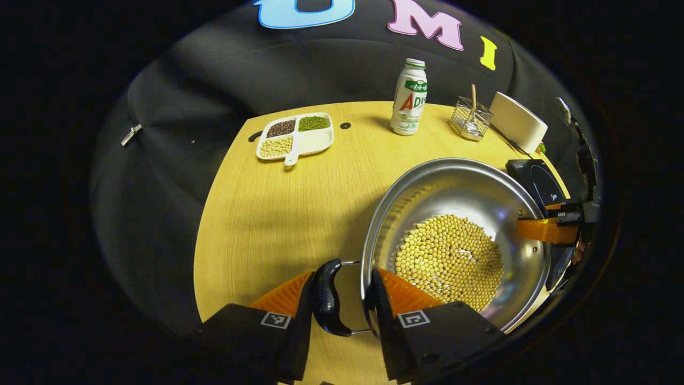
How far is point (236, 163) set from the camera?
0.318 meters

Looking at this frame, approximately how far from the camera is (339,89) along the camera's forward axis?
44.7 centimetres

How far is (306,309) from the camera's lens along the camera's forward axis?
3.42 inches

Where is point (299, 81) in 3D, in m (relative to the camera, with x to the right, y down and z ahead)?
(-0.126, -0.390, 0.393)

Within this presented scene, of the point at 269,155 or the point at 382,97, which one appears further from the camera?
the point at 382,97

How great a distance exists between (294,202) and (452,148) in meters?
0.354

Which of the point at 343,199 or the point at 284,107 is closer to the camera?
the point at 343,199

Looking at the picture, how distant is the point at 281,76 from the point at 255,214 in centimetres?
44.5

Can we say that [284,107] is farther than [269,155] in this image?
Yes

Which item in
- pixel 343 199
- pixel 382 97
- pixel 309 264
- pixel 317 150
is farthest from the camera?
pixel 382 97

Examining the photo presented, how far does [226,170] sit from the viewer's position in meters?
0.309

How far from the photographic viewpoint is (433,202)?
0.716 ft

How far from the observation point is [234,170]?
0.306 metres

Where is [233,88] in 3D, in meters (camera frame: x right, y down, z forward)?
(-0.320, -0.363, 0.334)

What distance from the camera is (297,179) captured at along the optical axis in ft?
0.919

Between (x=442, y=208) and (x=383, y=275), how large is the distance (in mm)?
159

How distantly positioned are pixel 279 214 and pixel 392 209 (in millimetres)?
162

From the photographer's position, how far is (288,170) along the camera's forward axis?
29.4cm

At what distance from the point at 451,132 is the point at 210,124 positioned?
739 mm

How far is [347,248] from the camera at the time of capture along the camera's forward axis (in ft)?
0.682

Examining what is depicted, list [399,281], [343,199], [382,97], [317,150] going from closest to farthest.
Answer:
[399,281] → [343,199] → [317,150] → [382,97]

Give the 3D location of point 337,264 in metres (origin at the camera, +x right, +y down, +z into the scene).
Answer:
(-0.004, 0.069, 0.141)

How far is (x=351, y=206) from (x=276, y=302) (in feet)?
0.589
